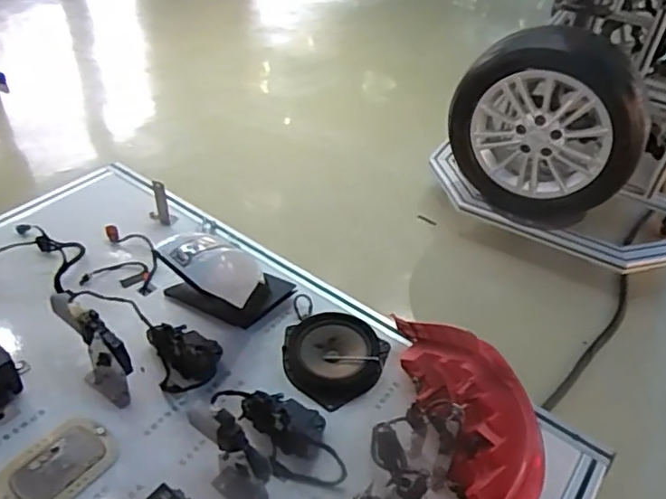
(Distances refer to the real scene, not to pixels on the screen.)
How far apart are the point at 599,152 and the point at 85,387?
147.7cm

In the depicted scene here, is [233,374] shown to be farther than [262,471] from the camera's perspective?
Yes

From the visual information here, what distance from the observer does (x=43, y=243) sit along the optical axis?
1.192 metres

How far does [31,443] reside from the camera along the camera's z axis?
2.931 feet

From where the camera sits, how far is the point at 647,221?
6.976 ft

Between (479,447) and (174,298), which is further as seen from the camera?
(174,298)

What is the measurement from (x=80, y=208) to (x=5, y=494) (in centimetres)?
62.7

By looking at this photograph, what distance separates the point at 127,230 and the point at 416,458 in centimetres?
77.0

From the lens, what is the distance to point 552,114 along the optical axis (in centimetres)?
171.1

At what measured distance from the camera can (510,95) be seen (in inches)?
68.13

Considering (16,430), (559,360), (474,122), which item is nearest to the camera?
(16,430)

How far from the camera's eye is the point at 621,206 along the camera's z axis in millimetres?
2112

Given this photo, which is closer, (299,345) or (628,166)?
(299,345)

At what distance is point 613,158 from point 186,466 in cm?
142.5

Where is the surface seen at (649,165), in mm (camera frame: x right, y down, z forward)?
(1095, -289, 1988)

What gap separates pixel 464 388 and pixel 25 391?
694 millimetres

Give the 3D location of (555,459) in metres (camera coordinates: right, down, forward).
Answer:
(0.349, 0.330, 0.906)

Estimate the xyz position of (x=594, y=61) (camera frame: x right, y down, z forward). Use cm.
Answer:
(72.0, -51.8, 158.9)

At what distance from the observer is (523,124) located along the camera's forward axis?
175.6cm

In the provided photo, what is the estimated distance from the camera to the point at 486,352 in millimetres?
808

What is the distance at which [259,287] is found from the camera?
3.451 feet

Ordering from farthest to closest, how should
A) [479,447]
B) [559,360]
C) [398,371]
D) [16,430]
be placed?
1. [559,360]
2. [398,371]
3. [16,430]
4. [479,447]

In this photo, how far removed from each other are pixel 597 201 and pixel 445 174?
0.564 m
